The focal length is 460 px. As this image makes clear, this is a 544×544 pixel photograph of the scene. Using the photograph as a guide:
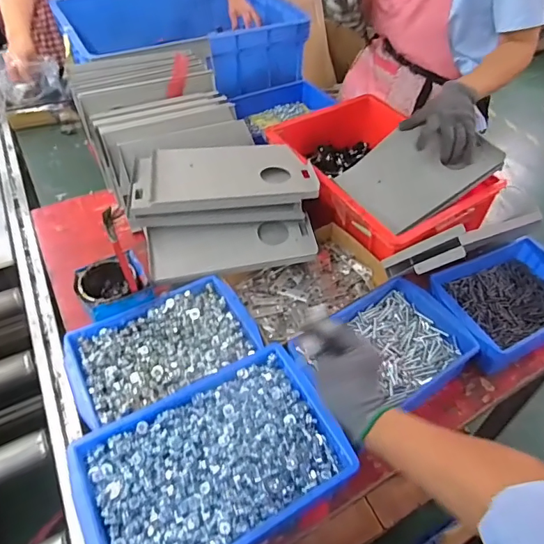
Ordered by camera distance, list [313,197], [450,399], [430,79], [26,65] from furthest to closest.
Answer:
[26,65] > [430,79] > [313,197] > [450,399]

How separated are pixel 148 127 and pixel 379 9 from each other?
59.1cm

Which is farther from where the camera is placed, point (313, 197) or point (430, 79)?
point (430, 79)

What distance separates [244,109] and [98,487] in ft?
3.292

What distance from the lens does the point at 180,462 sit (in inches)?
23.17

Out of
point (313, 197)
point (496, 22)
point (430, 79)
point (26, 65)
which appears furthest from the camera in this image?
point (26, 65)

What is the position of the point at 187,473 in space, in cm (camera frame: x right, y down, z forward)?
(-10.0, 24.3, 57.9)

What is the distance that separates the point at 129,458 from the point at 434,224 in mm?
589

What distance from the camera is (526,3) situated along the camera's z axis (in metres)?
0.820

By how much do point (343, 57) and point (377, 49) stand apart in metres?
0.794

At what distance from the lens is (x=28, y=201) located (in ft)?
3.337

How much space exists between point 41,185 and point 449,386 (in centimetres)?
93.8

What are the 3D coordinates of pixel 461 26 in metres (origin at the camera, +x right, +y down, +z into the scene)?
(0.401, -0.519, 0.918)

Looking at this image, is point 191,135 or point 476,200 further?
point 191,135

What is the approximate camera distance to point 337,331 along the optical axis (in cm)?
53.6

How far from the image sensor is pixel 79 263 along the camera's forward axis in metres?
0.883

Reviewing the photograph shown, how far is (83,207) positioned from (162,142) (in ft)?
0.764

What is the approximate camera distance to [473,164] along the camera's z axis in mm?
814

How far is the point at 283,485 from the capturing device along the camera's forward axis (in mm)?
559

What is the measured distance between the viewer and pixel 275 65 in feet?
4.097

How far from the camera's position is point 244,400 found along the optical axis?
0.624m

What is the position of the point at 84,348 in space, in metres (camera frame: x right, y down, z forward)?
(-0.268, 0.109, 0.691)

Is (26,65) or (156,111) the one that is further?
(26,65)
